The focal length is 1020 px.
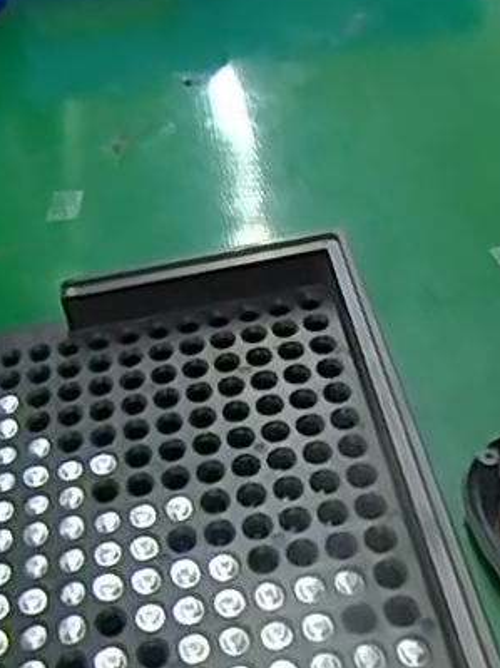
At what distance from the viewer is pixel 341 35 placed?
30.2 cm

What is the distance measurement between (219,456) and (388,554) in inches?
1.29

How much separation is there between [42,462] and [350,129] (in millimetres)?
135

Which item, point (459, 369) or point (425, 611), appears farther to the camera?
point (459, 369)

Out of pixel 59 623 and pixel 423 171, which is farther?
pixel 423 171

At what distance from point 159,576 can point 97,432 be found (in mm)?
32

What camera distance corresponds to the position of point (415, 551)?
159 mm

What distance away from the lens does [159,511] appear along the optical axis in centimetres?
17.0

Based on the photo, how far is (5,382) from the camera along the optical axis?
0.641 feet

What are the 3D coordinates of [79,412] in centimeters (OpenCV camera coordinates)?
(-3.1, 1.4, 18.7)

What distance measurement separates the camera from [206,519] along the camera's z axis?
16.8 centimetres

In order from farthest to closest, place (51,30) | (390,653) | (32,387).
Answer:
(51,30), (32,387), (390,653)

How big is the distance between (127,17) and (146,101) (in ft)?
0.129

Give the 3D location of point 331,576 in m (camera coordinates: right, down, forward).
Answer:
(0.012, 0.035, 0.158)

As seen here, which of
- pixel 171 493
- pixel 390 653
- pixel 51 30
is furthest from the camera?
pixel 51 30

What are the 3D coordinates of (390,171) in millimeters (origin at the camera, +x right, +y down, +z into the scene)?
(35, -41, 259)

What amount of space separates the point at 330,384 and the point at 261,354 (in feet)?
0.048

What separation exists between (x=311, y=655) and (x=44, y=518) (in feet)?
0.163

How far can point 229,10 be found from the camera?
38.0 centimetres

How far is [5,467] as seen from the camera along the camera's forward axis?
0.590 feet

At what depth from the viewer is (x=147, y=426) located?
0.183 m

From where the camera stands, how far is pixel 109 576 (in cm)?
16.2

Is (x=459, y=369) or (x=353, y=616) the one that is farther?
(x=459, y=369)
